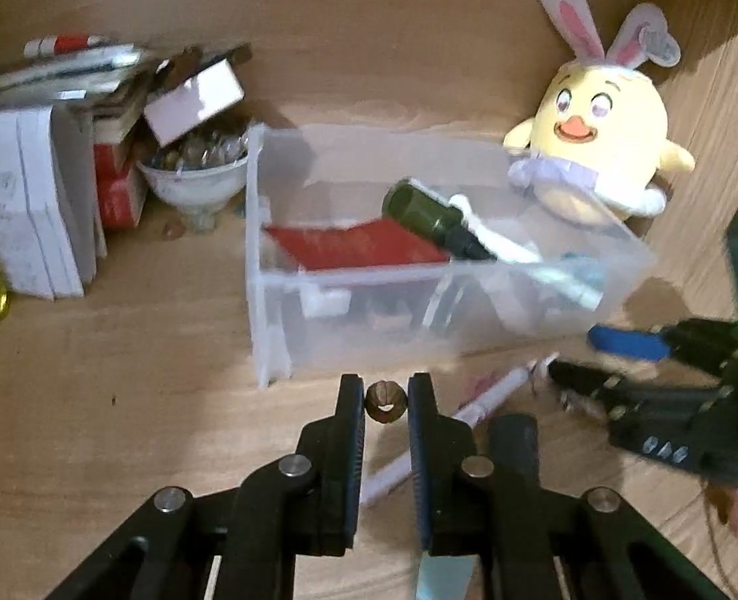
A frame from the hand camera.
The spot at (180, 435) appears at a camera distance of 18.4 centimeters.
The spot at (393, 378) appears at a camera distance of 23.1 centimeters.
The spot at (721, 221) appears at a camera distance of 29.9 centimeters.
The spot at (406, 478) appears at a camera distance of 18.2 centimeters.
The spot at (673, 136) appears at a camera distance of 33.5 centimeters.
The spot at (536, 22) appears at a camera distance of 34.1 centimeters.
